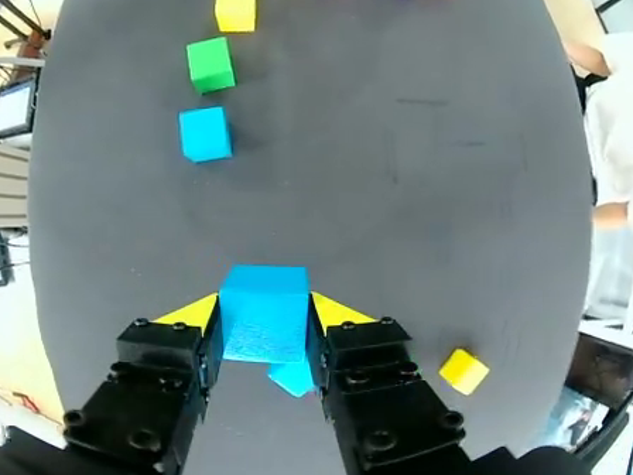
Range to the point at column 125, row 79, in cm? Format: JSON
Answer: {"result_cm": 18.8}
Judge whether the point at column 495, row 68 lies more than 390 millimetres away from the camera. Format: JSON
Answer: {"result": false}
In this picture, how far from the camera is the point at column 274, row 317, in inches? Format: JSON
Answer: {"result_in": 3.8}
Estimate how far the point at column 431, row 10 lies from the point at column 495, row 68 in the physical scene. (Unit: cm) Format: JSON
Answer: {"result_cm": 9.0}
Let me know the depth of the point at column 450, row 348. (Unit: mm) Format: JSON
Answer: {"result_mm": 255}
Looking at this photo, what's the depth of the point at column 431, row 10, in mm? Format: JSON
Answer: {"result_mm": 222}
